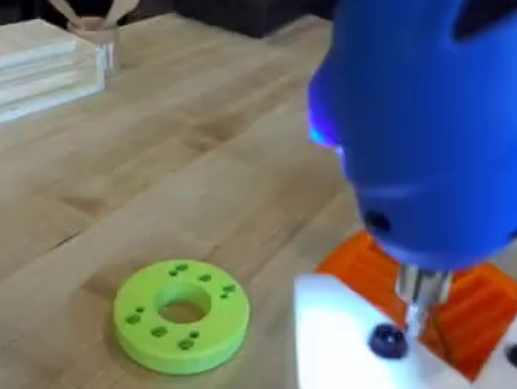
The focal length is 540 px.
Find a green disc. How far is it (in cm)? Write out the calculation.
Position in the image: (176, 348)
Endpoints: (113, 317), (248, 317)
Apparent span = 248 - 113 = 135 px
Physical span ≈ 8.9 cm
Distance from the camera = focal length × physical span / apparent span = 540 × 8.9 / 135 = 35.6 cm
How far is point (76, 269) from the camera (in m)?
0.404
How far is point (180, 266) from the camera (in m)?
0.394
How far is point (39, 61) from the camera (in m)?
0.587
